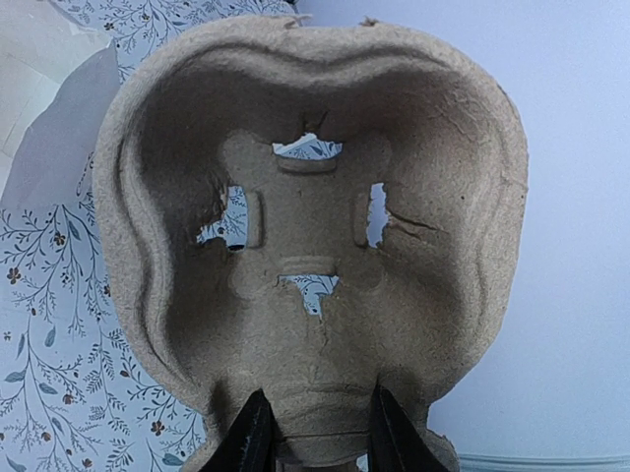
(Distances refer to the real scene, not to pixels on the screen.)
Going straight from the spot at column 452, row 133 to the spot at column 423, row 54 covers 2.4 cm.
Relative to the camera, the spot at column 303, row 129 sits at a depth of 9.0 cm.
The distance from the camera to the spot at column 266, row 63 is 6.4 cm.
